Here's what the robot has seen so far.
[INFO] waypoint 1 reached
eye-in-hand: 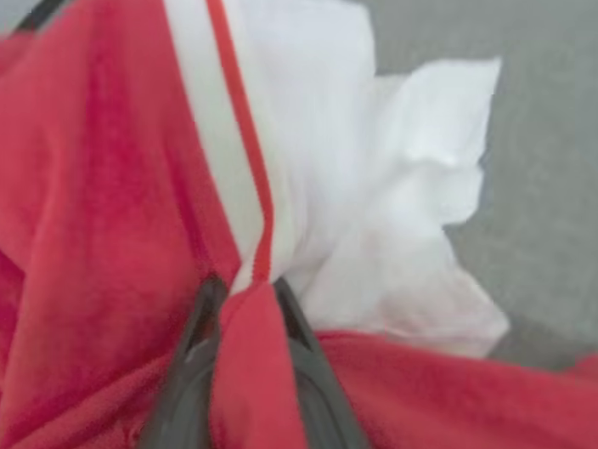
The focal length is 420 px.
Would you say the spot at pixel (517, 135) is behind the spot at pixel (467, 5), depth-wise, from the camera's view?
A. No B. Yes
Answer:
A
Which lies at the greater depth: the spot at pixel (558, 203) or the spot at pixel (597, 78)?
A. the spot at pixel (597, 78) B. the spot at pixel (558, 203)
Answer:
A
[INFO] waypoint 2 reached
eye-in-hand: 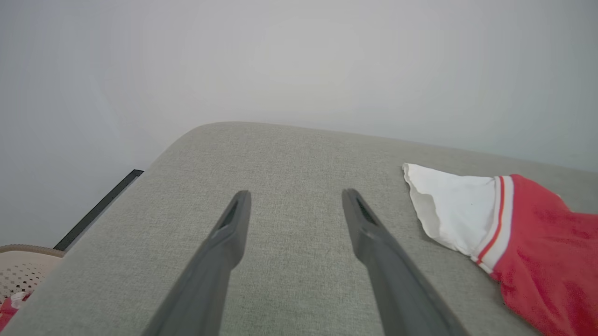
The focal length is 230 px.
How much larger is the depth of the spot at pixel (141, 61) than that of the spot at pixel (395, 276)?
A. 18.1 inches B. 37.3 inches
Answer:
A
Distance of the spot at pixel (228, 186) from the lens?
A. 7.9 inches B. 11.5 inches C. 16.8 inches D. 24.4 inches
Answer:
B
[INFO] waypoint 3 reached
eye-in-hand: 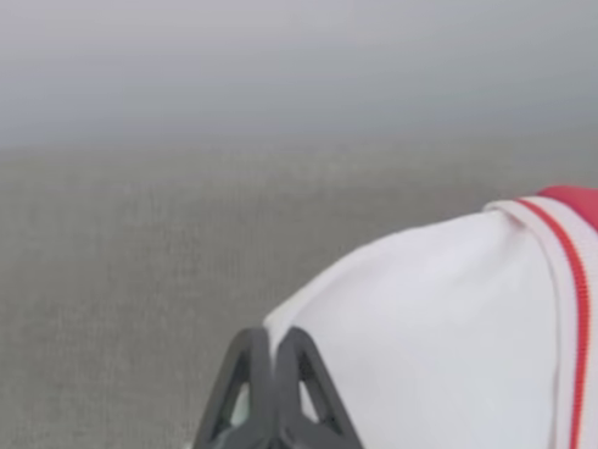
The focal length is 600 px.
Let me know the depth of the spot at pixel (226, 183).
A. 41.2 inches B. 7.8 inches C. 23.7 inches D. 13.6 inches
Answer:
D
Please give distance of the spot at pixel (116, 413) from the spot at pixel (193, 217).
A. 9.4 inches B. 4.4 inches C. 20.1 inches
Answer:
B
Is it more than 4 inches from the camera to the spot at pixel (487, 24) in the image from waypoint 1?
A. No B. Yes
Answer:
B
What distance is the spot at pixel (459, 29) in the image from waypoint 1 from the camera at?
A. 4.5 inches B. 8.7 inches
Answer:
B
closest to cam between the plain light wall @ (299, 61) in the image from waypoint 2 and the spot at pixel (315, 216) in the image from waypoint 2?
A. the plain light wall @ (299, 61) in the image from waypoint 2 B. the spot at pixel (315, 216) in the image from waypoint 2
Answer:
B
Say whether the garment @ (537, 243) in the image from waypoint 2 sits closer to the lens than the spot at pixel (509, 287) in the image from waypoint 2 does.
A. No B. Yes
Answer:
A
